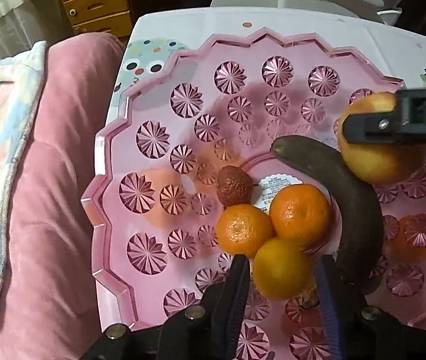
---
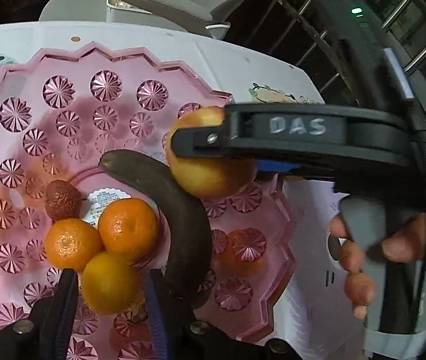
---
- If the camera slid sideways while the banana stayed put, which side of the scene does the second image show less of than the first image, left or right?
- Left.
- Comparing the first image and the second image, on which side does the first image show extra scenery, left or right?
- Left.
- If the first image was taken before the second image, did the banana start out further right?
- Yes.
